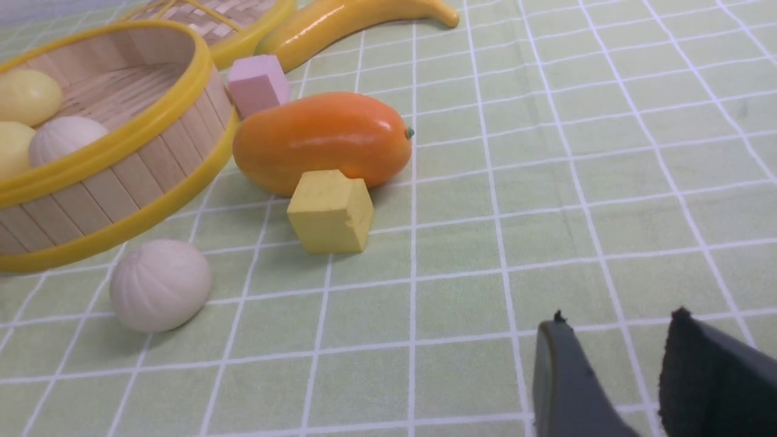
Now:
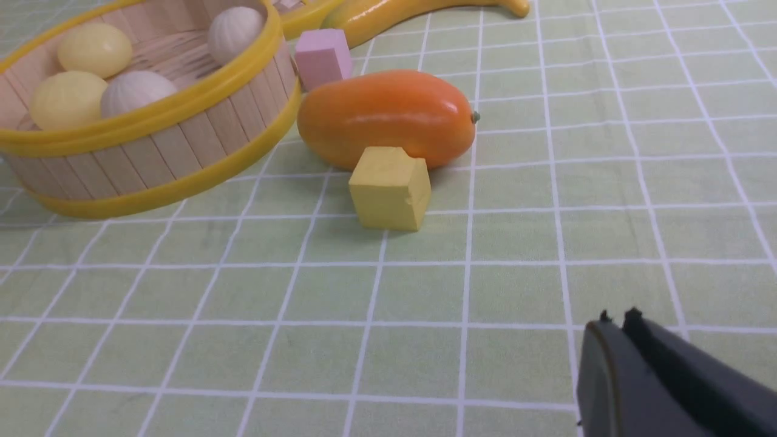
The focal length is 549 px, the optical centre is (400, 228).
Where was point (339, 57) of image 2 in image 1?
[273, 83]
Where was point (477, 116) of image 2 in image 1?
[411, 132]
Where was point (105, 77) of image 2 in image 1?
[34, 125]
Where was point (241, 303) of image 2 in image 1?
[186, 344]
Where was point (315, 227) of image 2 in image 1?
[259, 258]
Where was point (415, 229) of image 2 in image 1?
[360, 250]
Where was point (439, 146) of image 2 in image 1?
[375, 165]
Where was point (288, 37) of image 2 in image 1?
[220, 68]
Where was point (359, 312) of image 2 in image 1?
[306, 341]
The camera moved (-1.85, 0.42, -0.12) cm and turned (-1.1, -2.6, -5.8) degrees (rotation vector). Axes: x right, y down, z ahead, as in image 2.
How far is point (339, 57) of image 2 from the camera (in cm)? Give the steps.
Match in image 1: (273, 83)
Lens distortion: small
With the camera's turn undone = (273, 83) rotated by (1.1, 2.6, 5.8) degrees = (314, 62)
Disparity in x = 314 - 339 = -25 px
Pixels from centre = 314 - 400 = -86 px
Depth = (focal length * move right - pixels from centre * move ahead) / disparity = (549 * (-1.85) - (-86) * (-0.12)) / (-25) = (-1015.65 - 10.32) / (-25) = -1025.97 / (-25) = 41.0 cm
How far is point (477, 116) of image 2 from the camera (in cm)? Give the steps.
Match in image 1: (411, 132)
Lens distortion: small
With the camera's turn undone = (411, 132) rotated by (1.1, 2.6, 5.8) degrees = (446, 124)
Disparity in x = 446 - 477 = -31 px
Pixels from centre = 446 - 400 = 46 px
Depth = (focal length * move right - pixels from centre * move ahead) / disparity = (549 * (-1.85) - 46 * (-0.12)) / (-31) = (-1015.65 - (-5.52)) / (-31) = -1010.13 / (-31) = 32.6 cm
